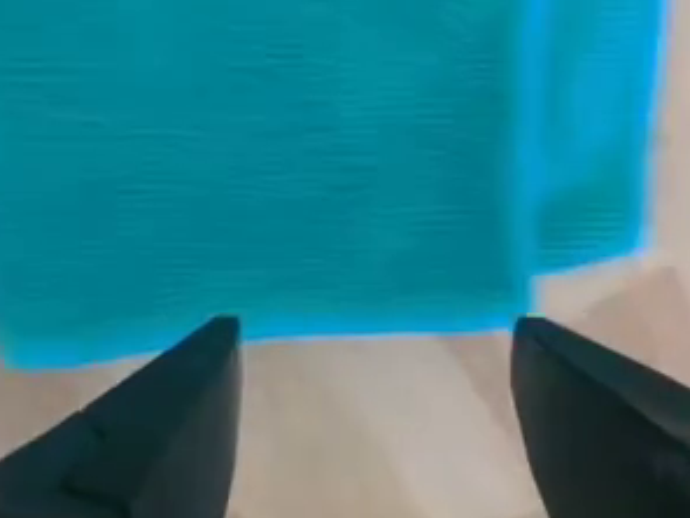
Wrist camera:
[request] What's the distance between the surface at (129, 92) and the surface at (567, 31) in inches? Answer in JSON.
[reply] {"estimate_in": 3.7}
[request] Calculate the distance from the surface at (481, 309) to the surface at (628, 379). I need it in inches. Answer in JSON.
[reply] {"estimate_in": 4.0}
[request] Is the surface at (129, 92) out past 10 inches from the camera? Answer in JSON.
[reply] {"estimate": false}
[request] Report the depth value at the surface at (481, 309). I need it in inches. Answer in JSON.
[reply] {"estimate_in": 7.4}
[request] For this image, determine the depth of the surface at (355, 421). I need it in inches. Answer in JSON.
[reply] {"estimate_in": 7.9}
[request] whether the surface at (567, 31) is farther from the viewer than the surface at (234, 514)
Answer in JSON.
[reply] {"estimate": false}
